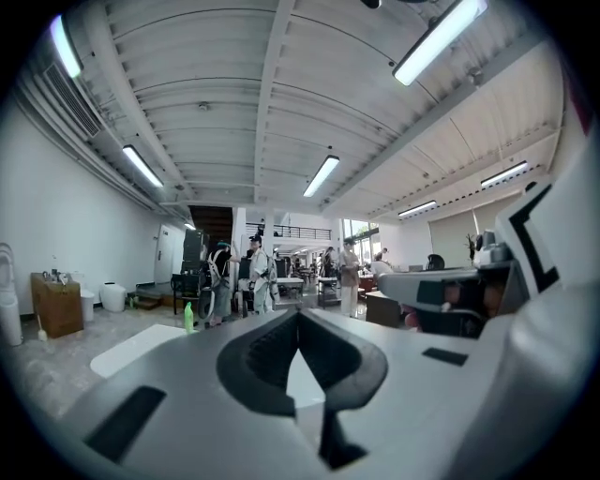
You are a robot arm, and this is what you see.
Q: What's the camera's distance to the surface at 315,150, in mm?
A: About 2003 mm.
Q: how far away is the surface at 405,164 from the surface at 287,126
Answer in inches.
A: About 86.8 in.
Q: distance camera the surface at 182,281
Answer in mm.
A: About 2458 mm.
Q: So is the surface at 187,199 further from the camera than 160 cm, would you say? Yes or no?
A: Yes.
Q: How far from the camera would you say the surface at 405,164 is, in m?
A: About 2.080 m.
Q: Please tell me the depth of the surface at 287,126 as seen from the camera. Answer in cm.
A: About 156.3 cm.
